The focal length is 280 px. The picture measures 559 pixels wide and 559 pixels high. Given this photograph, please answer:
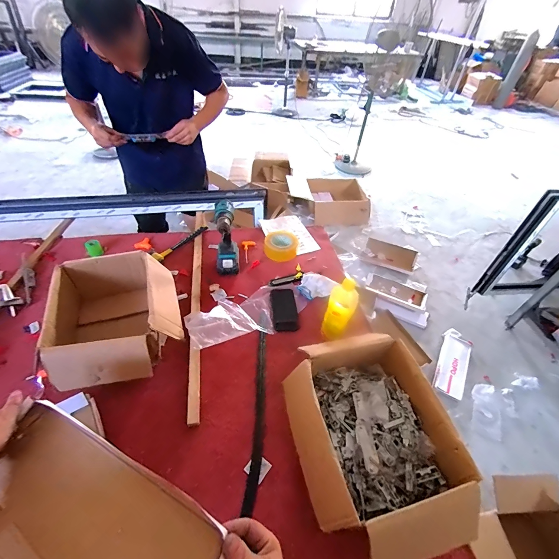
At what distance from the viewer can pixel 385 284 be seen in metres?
2.173

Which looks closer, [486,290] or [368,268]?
[486,290]

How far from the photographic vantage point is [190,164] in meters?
1.420

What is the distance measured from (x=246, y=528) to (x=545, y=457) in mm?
1699

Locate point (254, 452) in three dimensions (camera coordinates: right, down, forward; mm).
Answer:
(-55, 383, 627)

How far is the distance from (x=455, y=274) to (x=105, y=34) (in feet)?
8.631

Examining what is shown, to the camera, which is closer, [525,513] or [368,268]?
[525,513]

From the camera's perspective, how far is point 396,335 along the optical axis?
1.689 m

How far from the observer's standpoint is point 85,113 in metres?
1.189

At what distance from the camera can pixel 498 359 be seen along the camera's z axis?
1.977 metres

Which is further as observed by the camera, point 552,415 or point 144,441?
point 552,415

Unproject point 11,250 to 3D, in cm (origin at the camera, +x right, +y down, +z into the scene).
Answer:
(-101.0, -11.0, 106.4)

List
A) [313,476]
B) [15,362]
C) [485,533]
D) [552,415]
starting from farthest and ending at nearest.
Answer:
1. [552,415]
2. [485,533]
3. [15,362]
4. [313,476]

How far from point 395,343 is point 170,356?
58.3 centimetres

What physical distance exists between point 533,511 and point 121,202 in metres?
2.000

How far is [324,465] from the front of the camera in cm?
50.8

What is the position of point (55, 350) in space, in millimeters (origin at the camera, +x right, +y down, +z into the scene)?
(-486, 154, 612)

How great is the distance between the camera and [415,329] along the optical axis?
1978 mm

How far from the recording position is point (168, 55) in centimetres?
105.8

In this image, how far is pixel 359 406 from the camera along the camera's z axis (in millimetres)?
620

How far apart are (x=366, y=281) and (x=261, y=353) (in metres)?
1.545

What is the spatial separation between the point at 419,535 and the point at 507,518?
107.3 centimetres

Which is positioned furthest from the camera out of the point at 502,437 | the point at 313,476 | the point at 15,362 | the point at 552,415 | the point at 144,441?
the point at 552,415
